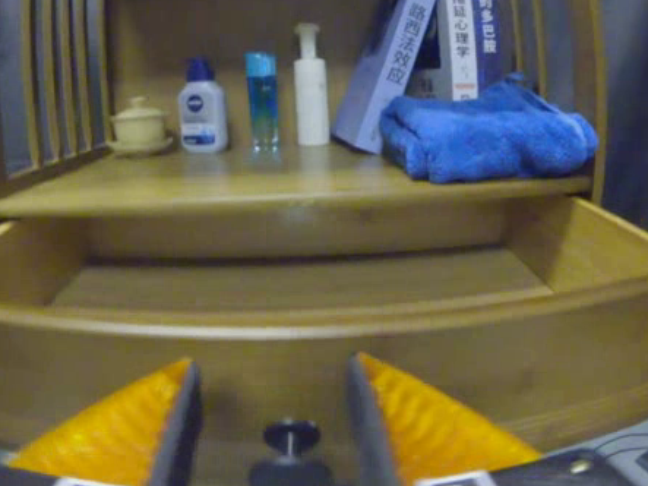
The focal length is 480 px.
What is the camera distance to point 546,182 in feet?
1.23

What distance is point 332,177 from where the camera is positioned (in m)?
0.43

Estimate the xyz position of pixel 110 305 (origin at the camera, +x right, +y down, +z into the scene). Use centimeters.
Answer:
(-19.3, 7.0, 40.6)

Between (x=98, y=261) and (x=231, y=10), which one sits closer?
(x=98, y=261)

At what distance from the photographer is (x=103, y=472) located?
8.1cm

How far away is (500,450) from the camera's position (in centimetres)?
9.3

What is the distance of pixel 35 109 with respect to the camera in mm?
416

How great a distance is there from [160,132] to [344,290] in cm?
36.0

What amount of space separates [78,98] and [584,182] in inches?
23.77

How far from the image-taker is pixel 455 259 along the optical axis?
1.608 ft

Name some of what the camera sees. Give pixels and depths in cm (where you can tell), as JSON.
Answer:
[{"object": "drawer", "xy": [296, 338]}, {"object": "countertop", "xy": [208, 189], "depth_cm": 39.3}, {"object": "knob", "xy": [291, 438]}, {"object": "small pot", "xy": [139, 126], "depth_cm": 57.4}, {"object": "towel", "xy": [489, 135], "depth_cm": 36.4}]

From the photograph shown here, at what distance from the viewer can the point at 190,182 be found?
43.2cm

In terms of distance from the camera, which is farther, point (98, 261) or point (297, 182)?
point (98, 261)

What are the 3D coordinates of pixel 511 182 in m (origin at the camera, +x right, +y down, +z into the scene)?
(0.157, -0.054, 0.376)

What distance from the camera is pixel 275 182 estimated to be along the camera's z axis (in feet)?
1.38

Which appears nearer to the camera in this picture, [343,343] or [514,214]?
[343,343]

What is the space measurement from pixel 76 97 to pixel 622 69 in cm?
95.6
